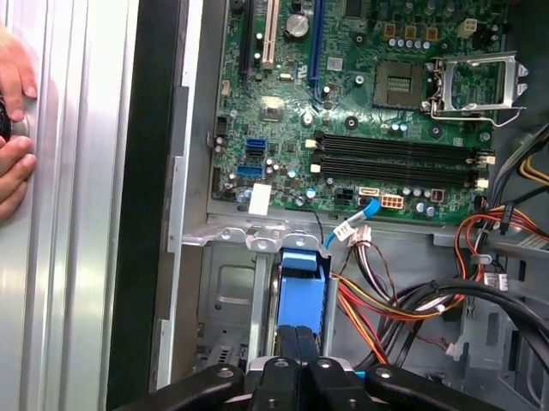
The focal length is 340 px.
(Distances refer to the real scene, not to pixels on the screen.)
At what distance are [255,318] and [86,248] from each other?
0.237 metres

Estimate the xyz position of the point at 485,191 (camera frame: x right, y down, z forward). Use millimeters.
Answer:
(186, -16, 296)

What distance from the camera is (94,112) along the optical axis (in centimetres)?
32.6

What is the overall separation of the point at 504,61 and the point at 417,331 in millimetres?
245

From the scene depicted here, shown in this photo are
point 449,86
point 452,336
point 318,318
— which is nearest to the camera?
point 318,318

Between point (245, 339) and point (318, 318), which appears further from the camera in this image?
point (245, 339)

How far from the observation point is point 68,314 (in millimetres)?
331

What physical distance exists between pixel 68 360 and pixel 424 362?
13.61 inches

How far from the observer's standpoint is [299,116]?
301 mm

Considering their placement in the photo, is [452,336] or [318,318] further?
[452,336]

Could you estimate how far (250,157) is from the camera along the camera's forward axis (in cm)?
30.2

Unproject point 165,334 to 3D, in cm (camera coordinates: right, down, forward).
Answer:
(-5.1, 5.8, 15.8)

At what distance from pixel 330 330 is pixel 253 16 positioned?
0.264 metres

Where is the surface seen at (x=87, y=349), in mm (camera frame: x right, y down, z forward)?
(-185, 138, 332)

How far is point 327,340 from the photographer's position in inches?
6.89

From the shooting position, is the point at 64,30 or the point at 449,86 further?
the point at 64,30

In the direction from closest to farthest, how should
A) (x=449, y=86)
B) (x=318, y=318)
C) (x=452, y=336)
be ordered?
(x=318, y=318), (x=449, y=86), (x=452, y=336)

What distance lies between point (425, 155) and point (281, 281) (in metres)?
0.197

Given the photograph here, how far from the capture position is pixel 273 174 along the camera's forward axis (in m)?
0.301

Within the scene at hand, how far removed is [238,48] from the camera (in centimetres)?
30.0

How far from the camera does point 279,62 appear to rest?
0.300 m

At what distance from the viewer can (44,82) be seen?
1.065ft

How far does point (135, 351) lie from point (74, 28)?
0.320 meters
